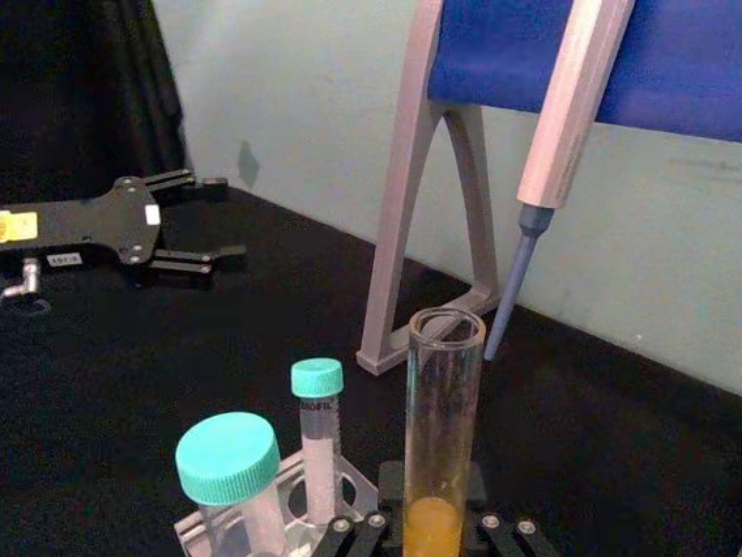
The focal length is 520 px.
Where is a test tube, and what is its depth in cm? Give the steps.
Position in the image: (453, 395)
Edges: (406, 442), (471, 445)
Span in pixels = √((471 - 406)² + (445 - 442)²) = 65 px
True span ≈ 1.6 cm
Depth = focal length · true span / span in pixels = 520 · 1.6 / 65 = 12.8 cm
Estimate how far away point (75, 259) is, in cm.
32.6
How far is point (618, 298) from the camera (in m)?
0.434
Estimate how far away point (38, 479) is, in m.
0.321
